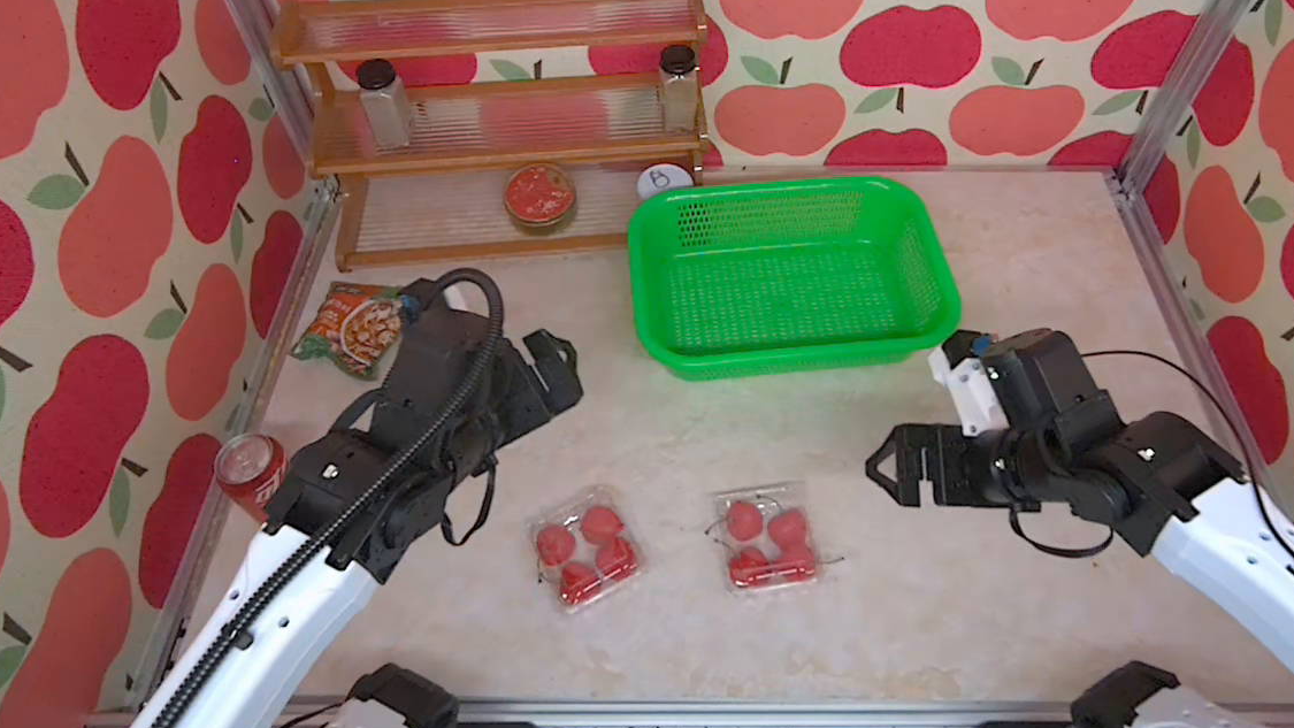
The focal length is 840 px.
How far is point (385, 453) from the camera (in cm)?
51.9
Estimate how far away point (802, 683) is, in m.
0.804
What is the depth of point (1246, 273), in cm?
98.8
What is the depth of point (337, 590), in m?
0.461
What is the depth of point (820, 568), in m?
0.850
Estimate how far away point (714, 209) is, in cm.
109.7
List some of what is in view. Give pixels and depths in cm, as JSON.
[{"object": "green plastic basket", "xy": [732, 281], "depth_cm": 111.0}, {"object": "spice jar on shelf", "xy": [679, 93], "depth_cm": 101.8}, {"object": "left spice jar", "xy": [384, 101], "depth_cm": 98.9}, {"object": "wooden shelf rack", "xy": [461, 125], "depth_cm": 116.8}, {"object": "red gold round tin", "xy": [540, 196], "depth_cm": 114.8}]
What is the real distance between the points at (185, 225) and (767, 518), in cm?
70.5
